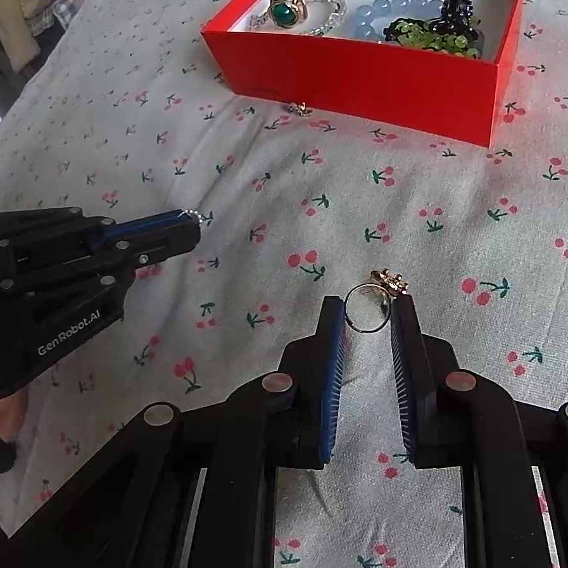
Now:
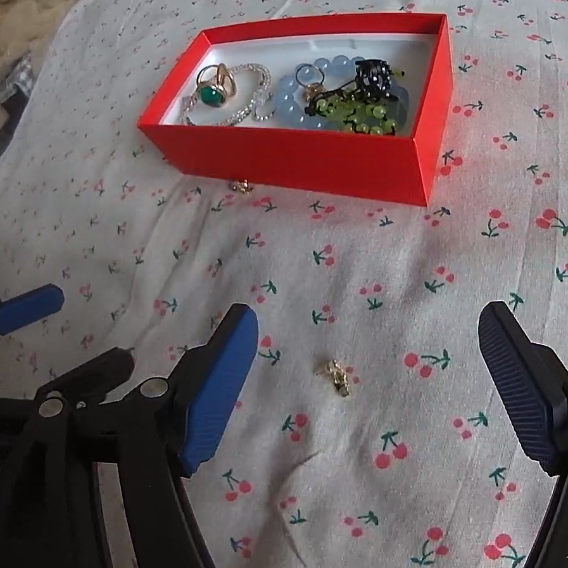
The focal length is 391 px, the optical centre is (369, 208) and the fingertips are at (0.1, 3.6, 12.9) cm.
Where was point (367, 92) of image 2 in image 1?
[451, 24]
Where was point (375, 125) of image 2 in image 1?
[457, 52]
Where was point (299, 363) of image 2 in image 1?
[345, 280]
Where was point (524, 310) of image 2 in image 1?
out of view
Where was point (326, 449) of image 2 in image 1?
[365, 375]
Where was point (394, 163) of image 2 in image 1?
[471, 89]
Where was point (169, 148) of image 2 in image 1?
[228, 62]
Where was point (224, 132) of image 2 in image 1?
[300, 41]
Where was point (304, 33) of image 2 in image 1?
out of view
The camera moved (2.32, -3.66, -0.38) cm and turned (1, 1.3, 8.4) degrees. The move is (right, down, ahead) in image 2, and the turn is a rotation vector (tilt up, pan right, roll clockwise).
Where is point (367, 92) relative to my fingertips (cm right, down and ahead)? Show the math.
In image 1: (451, 24)
Lens distortion: too large to triangulate
Depth by eye ≈ 18.0 cm
Right of the camera ≈ -0.1 cm
Down from the camera ≈ -5.5 cm
From the fingertips = (right, down, depth) - fingertips = (-0.1, -5.5, 18.0) - (0.1, 3.6, 12.9) = (-0.2, -9.1, 5.1) cm
Between the fingers? no
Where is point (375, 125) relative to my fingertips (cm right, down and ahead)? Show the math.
In image 1: (457, 52)
Lens distortion: too large to triangulate
Depth by eye ≈ 17.7 cm
Right of the camera = (x - centre x) · depth / focal length = (375 - 369) · 17.7 / 391 = 0.3 cm
Down from the camera = (y - centre y) · depth / focal length = (125 - 208) · 17.7 / 391 = -3.8 cm
From the fingertips = (right, down, depth) - fingertips = (0.3, -3.8, 17.7) - (0.1, 3.6, 12.9) = (0.2, -7.4, 4.8) cm
Between the fingers? no
